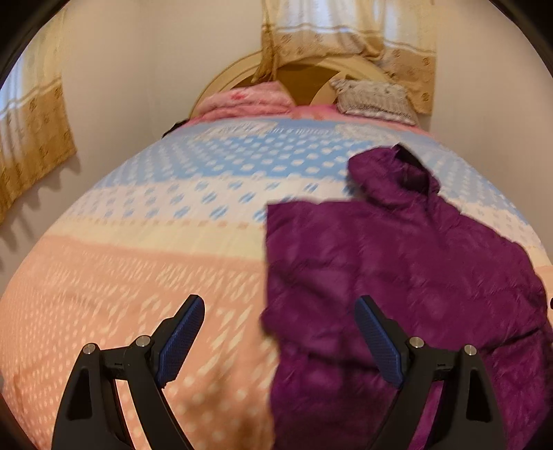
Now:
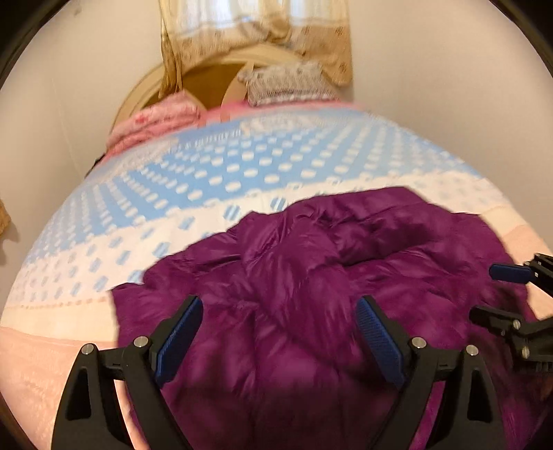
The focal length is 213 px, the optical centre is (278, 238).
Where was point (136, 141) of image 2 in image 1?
[228, 115]
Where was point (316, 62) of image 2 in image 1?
[403, 86]
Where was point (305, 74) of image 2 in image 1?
[392, 95]
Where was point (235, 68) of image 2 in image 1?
[329, 73]
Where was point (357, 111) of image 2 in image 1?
[434, 141]
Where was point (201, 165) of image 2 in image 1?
[309, 149]
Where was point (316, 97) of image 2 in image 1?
[399, 119]
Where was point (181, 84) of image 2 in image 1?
[276, 75]
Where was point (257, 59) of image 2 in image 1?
[350, 70]
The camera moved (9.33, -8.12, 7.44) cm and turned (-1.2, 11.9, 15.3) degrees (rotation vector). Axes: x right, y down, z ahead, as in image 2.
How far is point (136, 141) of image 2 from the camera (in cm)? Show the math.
Match in image 1: (228, 115)
Lens distortion: too large to triangulate
Depth by eye ≈ 87.3 cm
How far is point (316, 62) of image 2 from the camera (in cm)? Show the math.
Match in image 1: (403, 86)
Lens distortion: too large to triangulate
Depth by eye ≈ 118.3 cm
